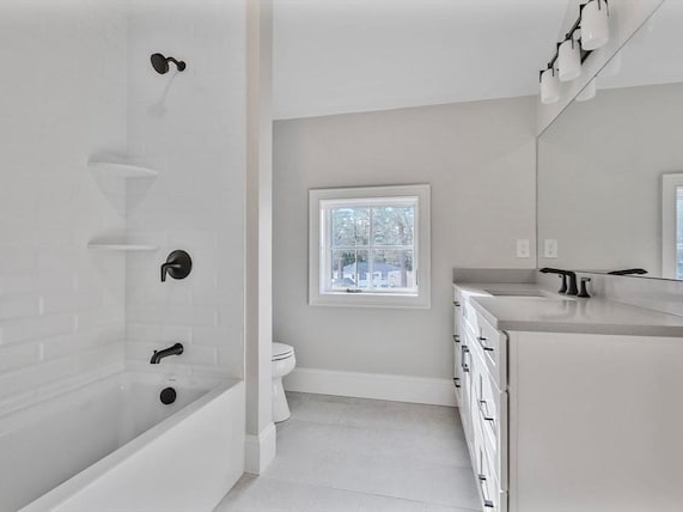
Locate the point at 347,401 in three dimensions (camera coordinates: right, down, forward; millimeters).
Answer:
(47, 1105, 2708)

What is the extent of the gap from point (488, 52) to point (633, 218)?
137 cm

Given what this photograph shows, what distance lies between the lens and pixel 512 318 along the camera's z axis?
1036 mm

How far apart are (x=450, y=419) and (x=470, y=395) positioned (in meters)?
0.80

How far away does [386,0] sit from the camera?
1.78 m

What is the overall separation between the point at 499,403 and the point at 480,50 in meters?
2.08

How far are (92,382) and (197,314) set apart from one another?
55 centimetres

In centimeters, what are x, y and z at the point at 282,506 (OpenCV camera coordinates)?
(-25, 107, 152)

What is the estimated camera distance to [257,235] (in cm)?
179

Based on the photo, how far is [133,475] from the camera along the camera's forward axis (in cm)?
108

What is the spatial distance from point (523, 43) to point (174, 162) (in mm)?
2118

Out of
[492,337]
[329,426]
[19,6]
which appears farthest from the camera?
[329,426]

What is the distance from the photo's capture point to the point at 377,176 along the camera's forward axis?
2.81 m

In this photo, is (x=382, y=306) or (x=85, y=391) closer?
(x=85, y=391)

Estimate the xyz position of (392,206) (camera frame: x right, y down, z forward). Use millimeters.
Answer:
(412, -396, 2838)

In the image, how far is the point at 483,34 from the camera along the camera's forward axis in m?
2.04

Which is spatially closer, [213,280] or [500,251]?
[213,280]

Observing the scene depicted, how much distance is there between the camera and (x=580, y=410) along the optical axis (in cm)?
97

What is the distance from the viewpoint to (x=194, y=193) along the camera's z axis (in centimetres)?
183

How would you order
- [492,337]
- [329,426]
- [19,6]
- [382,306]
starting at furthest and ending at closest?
[382,306] > [329,426] > [19,6] > [492,337]

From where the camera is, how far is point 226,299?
5.85 feet

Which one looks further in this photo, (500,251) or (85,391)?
(500,251)

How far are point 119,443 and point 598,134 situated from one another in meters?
2.72
